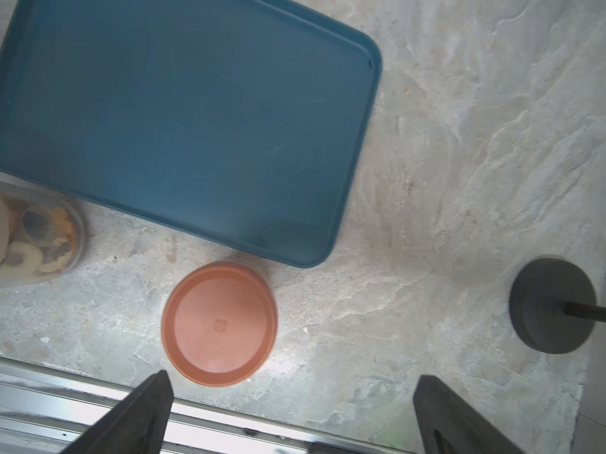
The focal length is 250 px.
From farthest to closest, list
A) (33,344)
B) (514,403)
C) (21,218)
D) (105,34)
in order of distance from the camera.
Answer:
(514,403)
(105,34)
(33,344)
(21,218)

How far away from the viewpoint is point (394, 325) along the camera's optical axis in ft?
1.026

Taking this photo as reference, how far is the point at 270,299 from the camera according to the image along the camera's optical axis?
0.637ft

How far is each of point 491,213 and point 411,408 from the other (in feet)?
0.828

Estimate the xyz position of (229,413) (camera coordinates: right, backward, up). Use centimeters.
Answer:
(-8.3, -27.2, -19.5)

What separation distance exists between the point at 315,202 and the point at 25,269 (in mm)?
272

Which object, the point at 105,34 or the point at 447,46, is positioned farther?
the point at 447,46

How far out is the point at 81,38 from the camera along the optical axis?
0.894 feet

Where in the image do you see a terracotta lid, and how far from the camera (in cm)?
[219,322], 18.1 cm

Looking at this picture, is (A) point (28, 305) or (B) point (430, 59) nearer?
(A) point (28, 305)

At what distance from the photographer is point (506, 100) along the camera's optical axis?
0.358 meters

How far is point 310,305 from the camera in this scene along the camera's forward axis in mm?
297

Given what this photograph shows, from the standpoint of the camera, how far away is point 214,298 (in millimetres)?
183

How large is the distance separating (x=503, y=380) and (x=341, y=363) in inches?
8.61

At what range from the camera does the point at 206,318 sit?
18.0cm

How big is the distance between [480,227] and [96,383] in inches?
19.05

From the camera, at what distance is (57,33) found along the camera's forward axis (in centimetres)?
26.9

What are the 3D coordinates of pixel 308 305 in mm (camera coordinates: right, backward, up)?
(6, -297, -87)
